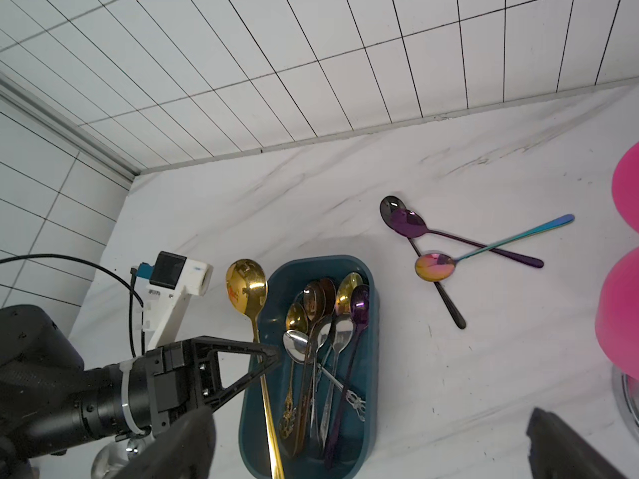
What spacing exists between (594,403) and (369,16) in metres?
0.521

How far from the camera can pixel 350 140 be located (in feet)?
2.028

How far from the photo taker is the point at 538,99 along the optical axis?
18.94 inches

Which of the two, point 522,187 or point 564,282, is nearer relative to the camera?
point 564,282

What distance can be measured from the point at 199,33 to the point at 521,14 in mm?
459

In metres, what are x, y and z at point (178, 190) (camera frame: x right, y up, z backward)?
(-0.298, 0.099, -0.787)

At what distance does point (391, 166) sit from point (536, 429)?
1.638ft

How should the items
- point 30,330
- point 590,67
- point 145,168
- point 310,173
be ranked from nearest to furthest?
point 30,330 → point 590,67 → point 310,173 → point 145,168

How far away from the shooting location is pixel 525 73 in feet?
1.513

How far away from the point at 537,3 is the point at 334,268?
41.0cm

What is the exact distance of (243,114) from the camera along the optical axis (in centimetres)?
67.1

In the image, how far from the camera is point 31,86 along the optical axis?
72.9cm

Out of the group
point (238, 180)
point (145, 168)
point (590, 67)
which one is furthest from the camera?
point (145, 168)

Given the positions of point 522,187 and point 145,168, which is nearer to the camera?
point 522,187

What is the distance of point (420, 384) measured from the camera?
15.69 inches

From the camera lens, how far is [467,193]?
18.45 inches

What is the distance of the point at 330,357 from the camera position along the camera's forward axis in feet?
1.523

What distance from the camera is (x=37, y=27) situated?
59.8 centimetres

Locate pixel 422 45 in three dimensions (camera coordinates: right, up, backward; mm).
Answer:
(152, 264, -473)

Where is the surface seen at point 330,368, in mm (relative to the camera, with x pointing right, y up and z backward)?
(18, -163, -459)

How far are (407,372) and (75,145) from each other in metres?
0.848

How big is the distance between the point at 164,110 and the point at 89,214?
31.9 centimetres

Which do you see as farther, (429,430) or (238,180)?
(238,180)
